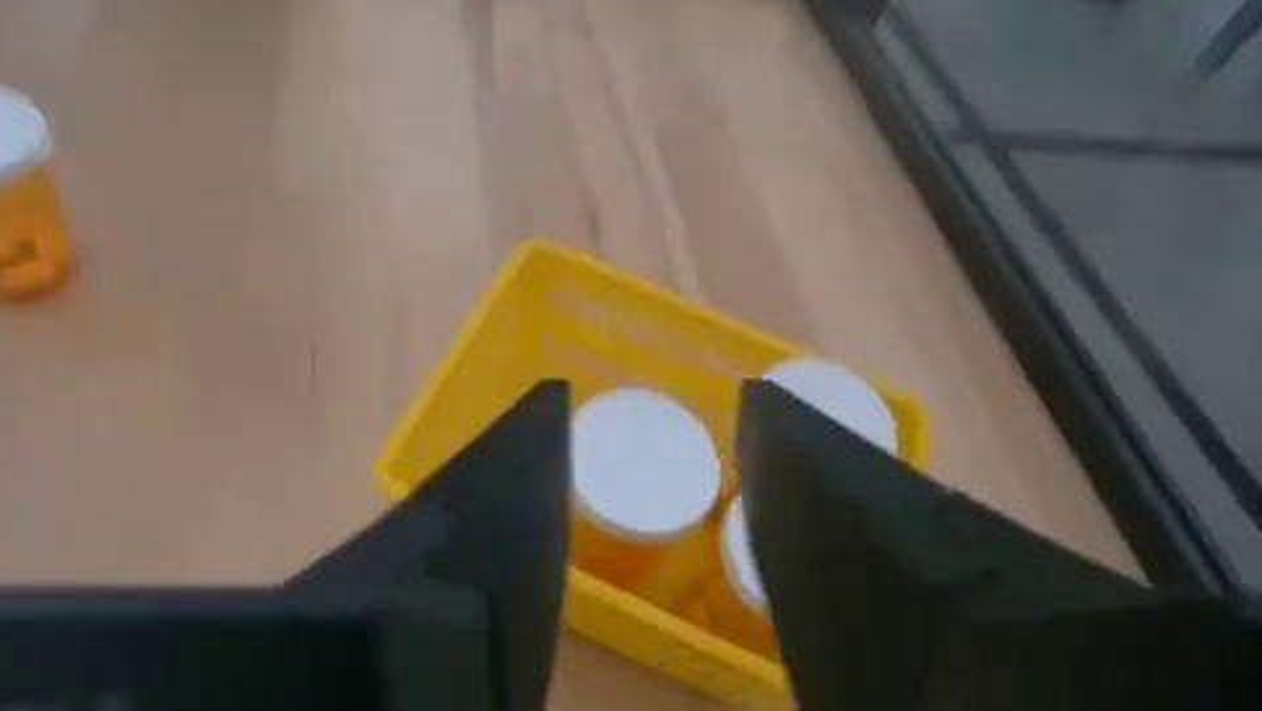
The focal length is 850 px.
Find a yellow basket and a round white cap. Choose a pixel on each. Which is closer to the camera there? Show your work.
Yellow basket: at (571, 319), depth: about 30.7 cm
Round white cap: at (820, 381), depth: about 27.0 cm
Depths: 27.0 < 30.7
Answer: round white cap
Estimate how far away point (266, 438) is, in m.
0.292
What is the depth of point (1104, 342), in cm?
185.0
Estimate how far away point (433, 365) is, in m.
0.326
